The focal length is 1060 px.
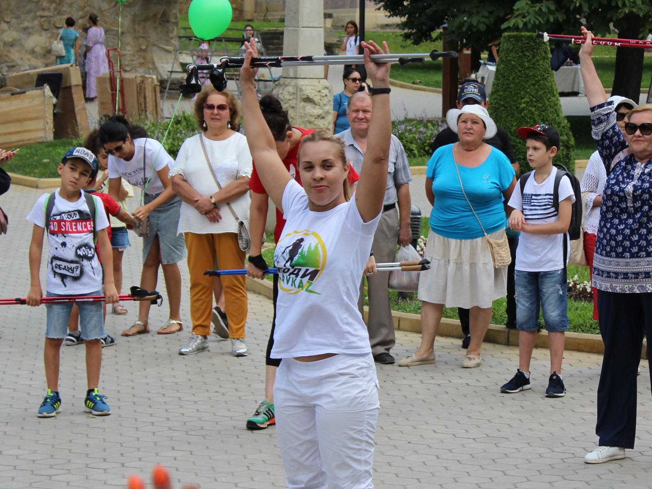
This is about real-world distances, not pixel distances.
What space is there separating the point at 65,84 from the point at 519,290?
15445mm

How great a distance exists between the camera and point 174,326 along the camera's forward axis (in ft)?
30.9

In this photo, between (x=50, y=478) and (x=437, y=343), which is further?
(x=437, y=343)

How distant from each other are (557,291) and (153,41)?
24.9m

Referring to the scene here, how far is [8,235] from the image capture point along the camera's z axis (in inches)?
543

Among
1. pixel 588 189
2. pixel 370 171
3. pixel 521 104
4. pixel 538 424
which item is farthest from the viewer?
pixel 521 104

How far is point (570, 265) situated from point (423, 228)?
82.8 inches

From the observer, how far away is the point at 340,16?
4982 cm

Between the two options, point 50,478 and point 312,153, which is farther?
point 50,478

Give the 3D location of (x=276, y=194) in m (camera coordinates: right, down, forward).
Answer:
(-0.21, -0.21, 4.51)

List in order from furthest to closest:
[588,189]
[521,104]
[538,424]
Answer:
[521,104], [588,189], [538,424]

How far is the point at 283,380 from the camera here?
4.14 meters

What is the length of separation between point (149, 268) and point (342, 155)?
517 centimetres

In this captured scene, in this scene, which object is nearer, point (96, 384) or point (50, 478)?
point (50, 478)

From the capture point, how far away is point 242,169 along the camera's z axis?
27.7ft

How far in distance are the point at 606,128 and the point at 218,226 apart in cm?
333

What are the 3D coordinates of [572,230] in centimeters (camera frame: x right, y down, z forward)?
(182, -10, 771)

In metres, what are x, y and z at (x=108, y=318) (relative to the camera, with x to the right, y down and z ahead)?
(-2.03, 0.69, 10.09)

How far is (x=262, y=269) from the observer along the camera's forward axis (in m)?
6.06

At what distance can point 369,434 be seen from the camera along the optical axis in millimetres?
4071

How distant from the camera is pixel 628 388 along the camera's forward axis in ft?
19.5

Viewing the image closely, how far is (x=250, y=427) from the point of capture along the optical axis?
6.81m

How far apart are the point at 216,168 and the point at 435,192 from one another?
68.1 inches
